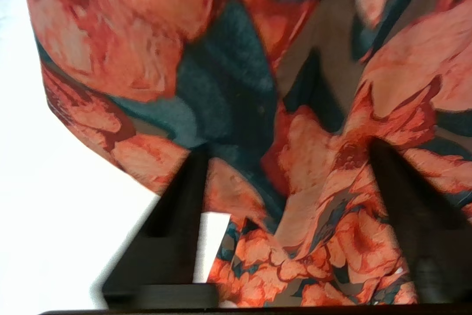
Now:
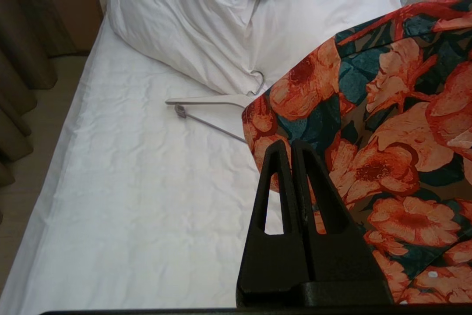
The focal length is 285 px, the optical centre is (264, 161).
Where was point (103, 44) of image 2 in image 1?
out of view
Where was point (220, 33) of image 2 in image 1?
out of view
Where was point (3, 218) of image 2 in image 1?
out of view
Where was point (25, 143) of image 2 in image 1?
out of view
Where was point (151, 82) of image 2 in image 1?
out of view
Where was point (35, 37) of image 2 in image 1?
out of view
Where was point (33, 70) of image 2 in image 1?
out of view
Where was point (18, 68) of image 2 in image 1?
out of view
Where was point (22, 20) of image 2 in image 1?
out of view
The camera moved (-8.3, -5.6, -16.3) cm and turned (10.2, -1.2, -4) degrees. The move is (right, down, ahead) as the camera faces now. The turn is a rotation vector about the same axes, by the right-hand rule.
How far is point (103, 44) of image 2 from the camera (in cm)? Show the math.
Same point in image 1: out of view, so can't triangulate
Depth ≈ 103.5 cm
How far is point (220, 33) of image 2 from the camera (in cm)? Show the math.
Same point in image 1: out of view, so can't triangulate
Depth ≈ 88.0 cm
